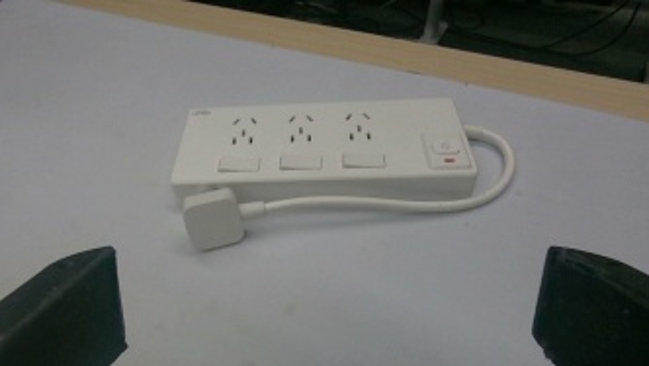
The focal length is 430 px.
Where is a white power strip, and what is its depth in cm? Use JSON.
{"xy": [368, 153], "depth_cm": 29.7}
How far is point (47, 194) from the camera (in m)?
0.33
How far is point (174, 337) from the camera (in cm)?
25.0
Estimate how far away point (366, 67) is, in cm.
41.0
